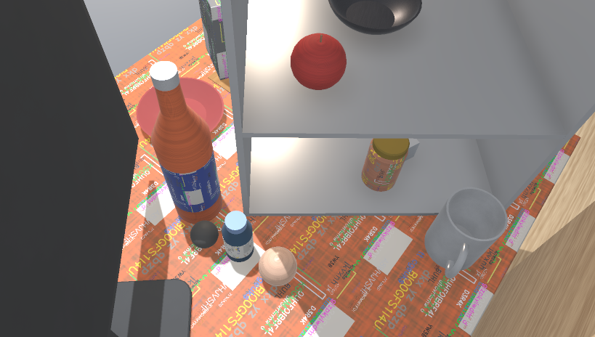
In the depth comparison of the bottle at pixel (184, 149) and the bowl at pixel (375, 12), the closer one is the bottle.
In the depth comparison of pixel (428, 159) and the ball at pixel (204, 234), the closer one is the ball at pixel (204, 234).
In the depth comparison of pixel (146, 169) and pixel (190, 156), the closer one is pixel (190, 156).
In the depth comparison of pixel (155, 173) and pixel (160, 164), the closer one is pixel (160, 164).
